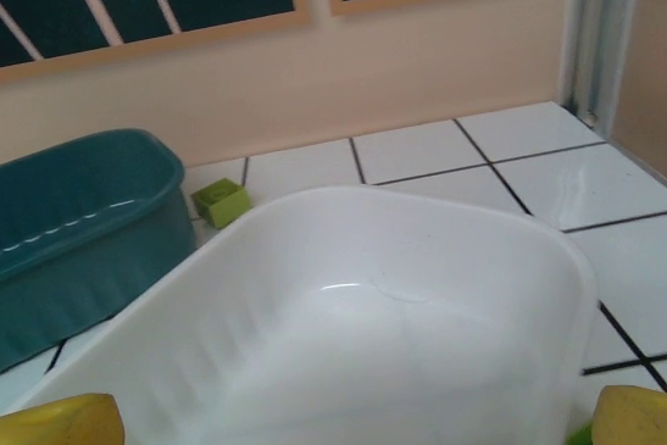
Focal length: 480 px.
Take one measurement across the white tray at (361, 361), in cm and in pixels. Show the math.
Physical span: about 18.1 cm
Opposite edges: (77, 357), (582, 357)
Span in the image = 582 - 77 = 505 px
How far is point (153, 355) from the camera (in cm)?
21.4
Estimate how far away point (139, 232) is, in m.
0.272
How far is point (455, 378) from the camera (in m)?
0.223
